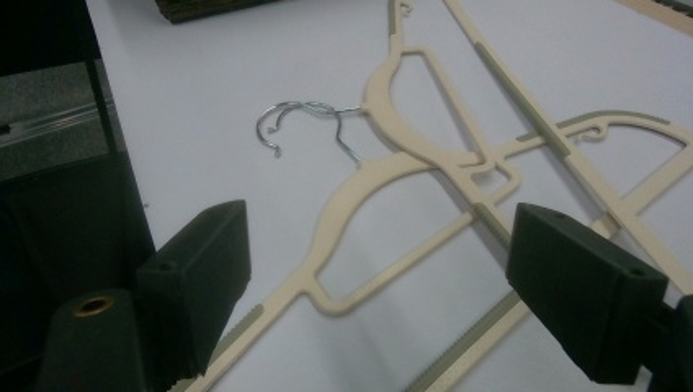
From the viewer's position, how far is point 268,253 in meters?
0.199

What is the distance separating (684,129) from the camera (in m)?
0.263

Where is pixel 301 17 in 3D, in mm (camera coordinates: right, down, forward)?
(-44, -179, 355)

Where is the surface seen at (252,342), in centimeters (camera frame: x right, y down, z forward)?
(-4.5, 7.0, 16.9)

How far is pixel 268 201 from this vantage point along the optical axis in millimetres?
220

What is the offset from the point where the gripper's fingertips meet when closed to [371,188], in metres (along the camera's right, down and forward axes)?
(0.008, -0.011, 0.112)

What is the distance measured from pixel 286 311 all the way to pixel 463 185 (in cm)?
13.3

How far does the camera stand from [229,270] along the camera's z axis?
3.36 inches

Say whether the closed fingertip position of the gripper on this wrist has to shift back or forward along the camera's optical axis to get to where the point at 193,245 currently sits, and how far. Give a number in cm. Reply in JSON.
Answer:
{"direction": "back", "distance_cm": 4.0}

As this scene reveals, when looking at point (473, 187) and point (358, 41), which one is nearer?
point (473, 187)

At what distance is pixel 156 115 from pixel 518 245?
26.6 centimetres

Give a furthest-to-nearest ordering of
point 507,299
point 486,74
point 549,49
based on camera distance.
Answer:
1. point 549,49
2. point 486,74
3. point 507,299

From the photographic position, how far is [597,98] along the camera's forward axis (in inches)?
11.22

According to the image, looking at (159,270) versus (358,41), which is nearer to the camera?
(159,270)

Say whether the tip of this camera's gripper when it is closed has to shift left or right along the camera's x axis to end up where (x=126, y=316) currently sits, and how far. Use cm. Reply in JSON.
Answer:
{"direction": "left", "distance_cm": 4.5}

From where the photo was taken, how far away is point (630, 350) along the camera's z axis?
0.066 metres

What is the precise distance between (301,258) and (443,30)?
273 millimetres

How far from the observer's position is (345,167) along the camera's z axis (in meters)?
0.238

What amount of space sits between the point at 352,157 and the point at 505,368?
150 mm

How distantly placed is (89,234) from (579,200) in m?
0.361

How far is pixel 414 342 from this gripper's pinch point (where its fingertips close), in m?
0.091

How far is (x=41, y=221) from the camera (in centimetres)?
28.9

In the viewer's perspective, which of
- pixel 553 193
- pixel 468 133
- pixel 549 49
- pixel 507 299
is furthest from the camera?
pixel 549 49

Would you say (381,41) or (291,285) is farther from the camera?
(381,41)

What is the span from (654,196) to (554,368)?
0.142m

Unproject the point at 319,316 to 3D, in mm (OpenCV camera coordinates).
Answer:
(-13, 60, 178)

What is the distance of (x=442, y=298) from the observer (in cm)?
18.5
